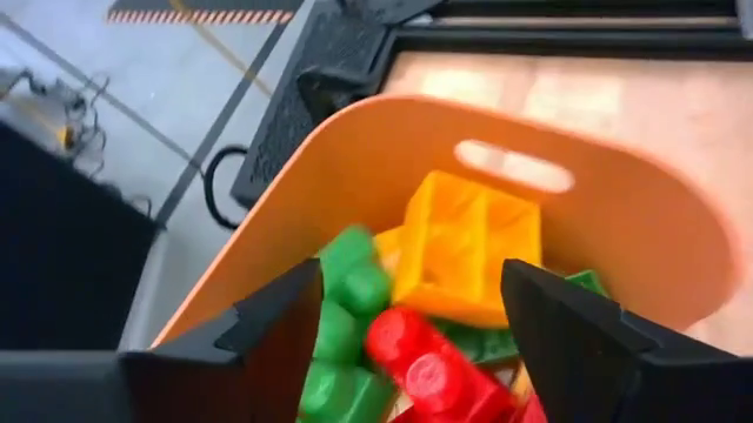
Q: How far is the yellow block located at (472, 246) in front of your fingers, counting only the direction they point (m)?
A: 0.077m
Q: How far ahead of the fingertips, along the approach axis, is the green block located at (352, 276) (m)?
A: 0.076m
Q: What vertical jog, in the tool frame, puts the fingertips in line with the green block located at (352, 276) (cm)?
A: Down 4.1cm
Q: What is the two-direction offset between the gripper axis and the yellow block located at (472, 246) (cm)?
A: Right 3.6cm, then down 2.4cm
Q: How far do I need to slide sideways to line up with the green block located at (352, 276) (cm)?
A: Left 2.4cm
